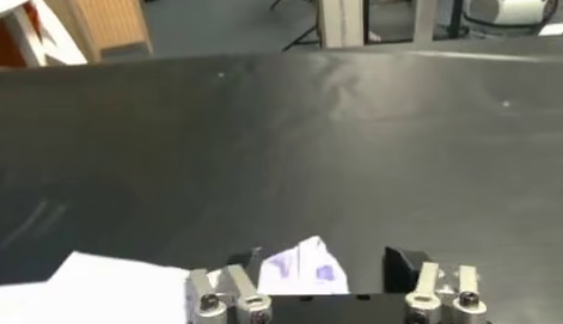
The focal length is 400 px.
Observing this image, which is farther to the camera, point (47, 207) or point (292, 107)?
point (292, 107)

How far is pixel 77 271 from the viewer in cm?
23.8

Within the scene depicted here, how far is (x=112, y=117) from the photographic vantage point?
387mm

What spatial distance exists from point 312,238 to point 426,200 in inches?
3.36

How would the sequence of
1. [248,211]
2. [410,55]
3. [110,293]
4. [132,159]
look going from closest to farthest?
[110,293] < [248,211] < [132,159] < [410,55]

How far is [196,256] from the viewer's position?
0.799 feet

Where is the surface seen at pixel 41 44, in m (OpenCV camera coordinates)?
(-0.661, -0.323, 1.126)

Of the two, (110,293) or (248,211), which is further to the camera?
(248,211)

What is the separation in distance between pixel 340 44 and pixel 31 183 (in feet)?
3.281

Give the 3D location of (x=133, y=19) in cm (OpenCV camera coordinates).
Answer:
(-91.2, -87.9, 249.2)

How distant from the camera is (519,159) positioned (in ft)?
0.938

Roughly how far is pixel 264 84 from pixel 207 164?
0.135 m

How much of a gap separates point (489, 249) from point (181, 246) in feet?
0.618

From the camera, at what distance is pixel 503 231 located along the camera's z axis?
0.235 m

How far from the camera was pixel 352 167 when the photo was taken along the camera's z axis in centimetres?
29.6

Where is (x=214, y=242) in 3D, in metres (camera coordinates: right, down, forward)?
(-0.042, 0.051, 0.252)

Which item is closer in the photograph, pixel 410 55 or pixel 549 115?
pixel 549 115

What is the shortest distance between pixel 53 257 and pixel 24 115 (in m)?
0.216

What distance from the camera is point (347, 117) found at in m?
0.352

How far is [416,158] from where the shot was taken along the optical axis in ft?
0.979

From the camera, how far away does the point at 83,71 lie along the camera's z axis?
48.0cm

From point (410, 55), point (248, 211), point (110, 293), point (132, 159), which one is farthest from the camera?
point (410, 55)

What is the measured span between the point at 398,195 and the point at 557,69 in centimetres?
26.6
